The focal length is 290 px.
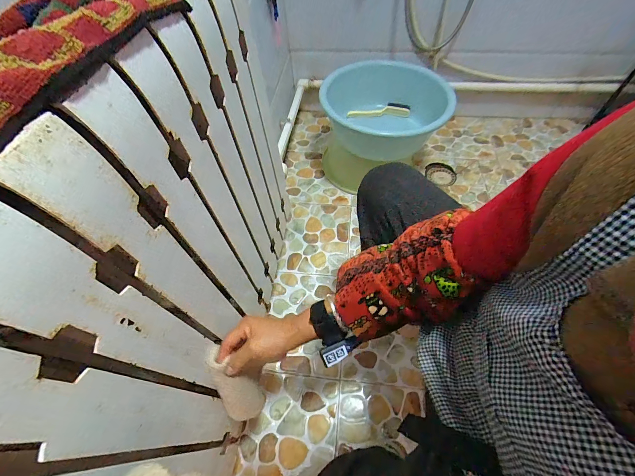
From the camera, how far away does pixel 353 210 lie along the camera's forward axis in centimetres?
105.4

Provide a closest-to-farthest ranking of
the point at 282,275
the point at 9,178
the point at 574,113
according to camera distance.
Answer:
the point at 9,178
the point at 282,275
the point at 574,113

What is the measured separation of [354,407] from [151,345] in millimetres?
580

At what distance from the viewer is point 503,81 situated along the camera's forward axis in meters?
1.31

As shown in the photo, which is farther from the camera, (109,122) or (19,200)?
(109,122)

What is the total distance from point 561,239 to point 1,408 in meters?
0.40

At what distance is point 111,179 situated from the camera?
9.12 inches

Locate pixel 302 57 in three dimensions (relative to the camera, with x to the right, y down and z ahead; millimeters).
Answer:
(-63, -743, 1175)

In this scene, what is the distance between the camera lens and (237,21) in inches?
17.71

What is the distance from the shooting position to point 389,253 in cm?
42.4

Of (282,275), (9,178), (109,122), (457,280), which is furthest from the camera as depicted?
(282,275)

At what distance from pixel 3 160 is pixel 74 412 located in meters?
0.18

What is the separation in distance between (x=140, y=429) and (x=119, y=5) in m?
0.39

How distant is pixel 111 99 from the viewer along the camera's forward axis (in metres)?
0.23

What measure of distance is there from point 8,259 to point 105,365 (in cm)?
11.8

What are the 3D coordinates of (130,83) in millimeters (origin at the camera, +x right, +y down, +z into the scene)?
(-165, -137, 252)

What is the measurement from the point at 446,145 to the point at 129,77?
4.150 feet

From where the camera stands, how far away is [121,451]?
261 mm

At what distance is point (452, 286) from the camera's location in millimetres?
340

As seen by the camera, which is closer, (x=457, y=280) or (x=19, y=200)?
(x=19, y=200)

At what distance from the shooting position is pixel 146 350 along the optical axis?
0.29m

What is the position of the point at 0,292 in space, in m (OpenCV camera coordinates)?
(-0.186, 0.032, 0.167)

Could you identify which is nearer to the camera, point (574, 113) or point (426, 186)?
point (426, 186)
